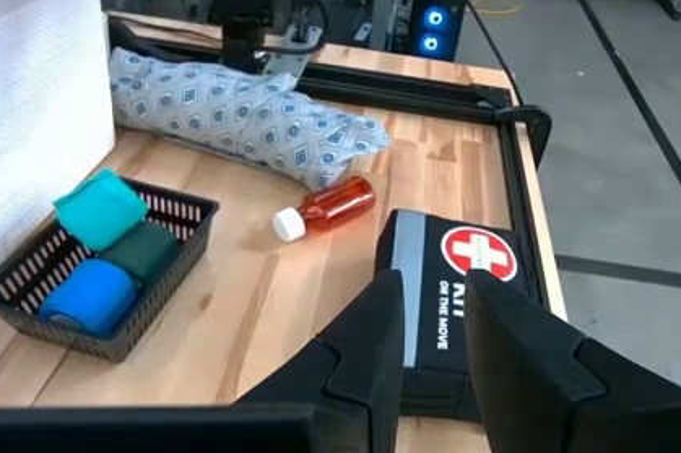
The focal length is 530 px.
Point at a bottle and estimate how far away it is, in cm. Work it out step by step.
Position in the image: (342, 202)
Edge pixels: (275, 231), (371, 188)
Size in pixels = sqrt((371 - 275)^2 + (231 - 188)^2) = 105 px
Actual size: about 10.7 cm
Depth = focal length * actual size / size in pixels = 530 * 10.7 / 105 = 54.0 cm
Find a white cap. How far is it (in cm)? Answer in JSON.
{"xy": [288, 223], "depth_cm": 49.5}
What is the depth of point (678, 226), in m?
2.049
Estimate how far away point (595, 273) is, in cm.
179.2
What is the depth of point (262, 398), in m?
0.061
